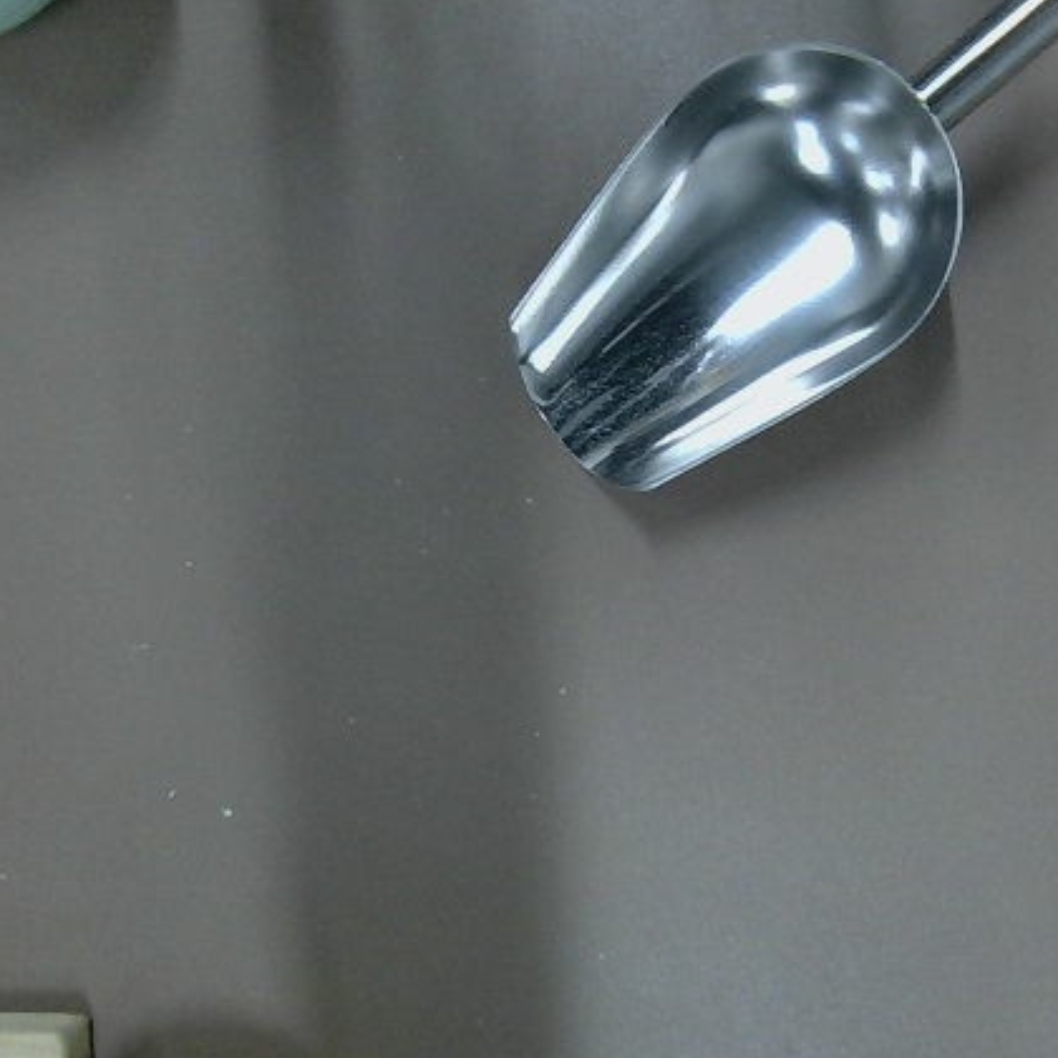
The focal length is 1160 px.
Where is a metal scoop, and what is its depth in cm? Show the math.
Location: (741, 268)
Opposite edges: (730, 64), (940, 292)
Size in the image = sqrt((940 - 730)^2 + (292 - 64)^2) = 310 px
Real size ≈ 9.0 cm
Depth = focal length * real size / size in the image = 1160 * 9.0 / 310 = 33.7 cm
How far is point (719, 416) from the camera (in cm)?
35.0
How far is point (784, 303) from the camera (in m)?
0.34
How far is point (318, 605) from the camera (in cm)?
38.3
